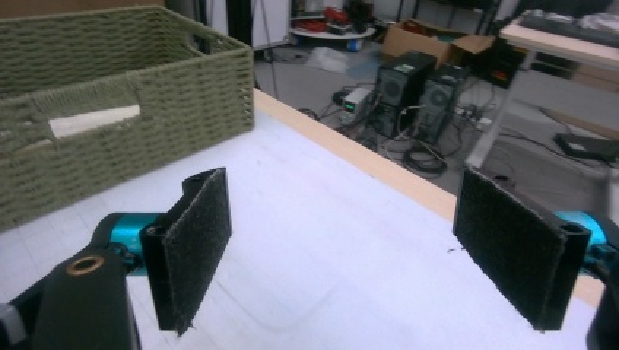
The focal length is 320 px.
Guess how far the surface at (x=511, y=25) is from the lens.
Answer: It's 121.8 cm away.
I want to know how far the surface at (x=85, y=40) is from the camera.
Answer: 48.2 cm from the camera.
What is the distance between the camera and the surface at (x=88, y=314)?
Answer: 4.6 cm.
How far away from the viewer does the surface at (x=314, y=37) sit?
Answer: Depth: 284.1 cm.
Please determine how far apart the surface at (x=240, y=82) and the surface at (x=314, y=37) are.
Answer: Estimated: 266.9 cm.
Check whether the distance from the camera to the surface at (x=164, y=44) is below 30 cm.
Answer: no
